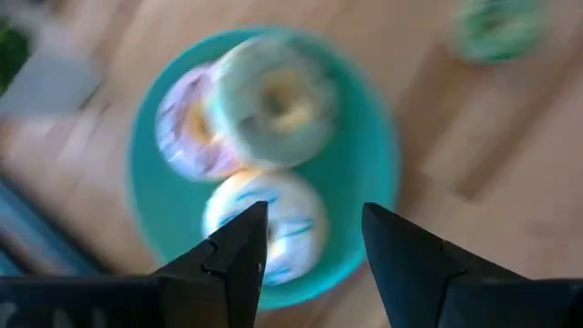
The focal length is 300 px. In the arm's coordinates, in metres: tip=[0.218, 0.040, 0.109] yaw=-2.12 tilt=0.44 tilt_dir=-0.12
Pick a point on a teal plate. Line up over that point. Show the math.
Teal plate: pixel (351, 173)
Spot straight below the gripper: (336, 201)
Gap right in the image ≈ 0.011 m
Gap up in the image ≈ 0.021 m
Image right, in the arm's axes = (cos(yaw), sin(yaw)) = (cos(-2.12), sin(-2.12)) = (-0.522, -0.853)
Image up, in the arm's axes = (-sin(yaw), cos(yaw)) = (0.853, -0.522)
Move = gap right × image right + gap up × image up = 0.011 × (-0.522, -0.853) + 0.021 × (0.853, -0.522) = (0.012, -0.020) m
New position = tip + move = (0.218, 0.040) + (0.012, -0.020) = (0.230, 0.020) m
Distance to move = √(0.012² + (-0.020)²) = 0.023 m
Lined up before moving (within 0.02 m)? 0.023 ≥ 0.02, so no
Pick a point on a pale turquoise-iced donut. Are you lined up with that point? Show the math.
Pale turquoise-iced donut: pixel (271, 97)
Spot straight below the gripper: (336, 201)
Gap right in the image ≈ -0.037 m
Gap up in the image ≈ 0.066 m
Image right, in the arm's axes = (cos(yaw), sin(yaw)) = (cos(-2.12), sin(-2.12)) = (-0.522, -0.853)
Image up, in the arm's axes = (-sin(yaw), cos(yaw)) = (0.853, -0.522)
Move = gap right × image right + gap up × image up = -0.037 × (-0.522, -0.853) + 0.066 × (0.853, -0.522) = (0.076, -0.003) m
New position = tip + move = (0.218, 0.040) + (0.076, -0.003) = (0.294, 0.037) m
Distance to move = √(0.076² + (-0.003)²) = 0.076 m
Lined up (within 0.02 m)? 0.076 ≥ 0.02, so no
